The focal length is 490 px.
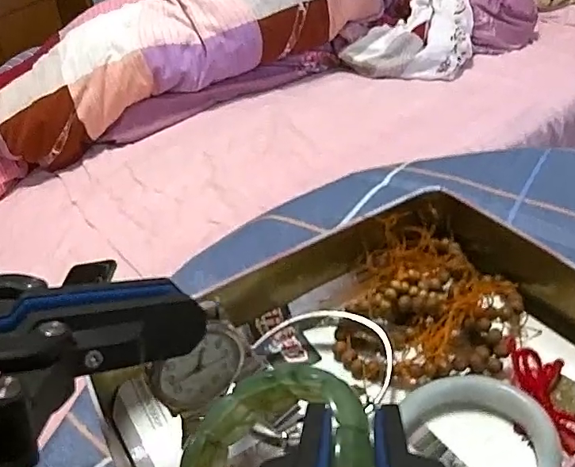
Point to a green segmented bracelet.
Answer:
(234, 429)

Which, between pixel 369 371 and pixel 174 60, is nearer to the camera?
pixel 369 371

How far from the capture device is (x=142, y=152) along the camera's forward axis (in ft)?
2.76

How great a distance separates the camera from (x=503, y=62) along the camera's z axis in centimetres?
98.4

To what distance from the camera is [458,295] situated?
0.20 metres

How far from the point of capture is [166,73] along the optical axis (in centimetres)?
87.0

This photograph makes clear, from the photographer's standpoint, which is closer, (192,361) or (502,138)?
(192,361)

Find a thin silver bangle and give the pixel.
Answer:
[361,319]

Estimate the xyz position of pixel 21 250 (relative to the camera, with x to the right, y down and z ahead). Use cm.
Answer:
(-40.7, 1.4, 66.5)

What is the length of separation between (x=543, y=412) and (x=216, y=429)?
12.5 cm

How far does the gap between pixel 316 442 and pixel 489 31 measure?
1171mm

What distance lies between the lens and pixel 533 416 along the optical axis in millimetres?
164

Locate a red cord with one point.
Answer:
(543, 381)

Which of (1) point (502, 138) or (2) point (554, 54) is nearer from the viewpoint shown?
(1) point (502, 138)

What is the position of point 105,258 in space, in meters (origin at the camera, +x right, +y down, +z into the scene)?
(-0.234, 0.026, 0.595)

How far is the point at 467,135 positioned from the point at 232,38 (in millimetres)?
474

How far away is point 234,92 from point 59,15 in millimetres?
2175

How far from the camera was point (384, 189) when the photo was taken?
12.68 inches

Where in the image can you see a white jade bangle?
(472, 389)

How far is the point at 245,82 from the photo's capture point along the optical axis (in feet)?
3.14

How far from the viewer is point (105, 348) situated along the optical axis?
116 mm

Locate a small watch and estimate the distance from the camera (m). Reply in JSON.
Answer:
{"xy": [202, 369], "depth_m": 0.159}
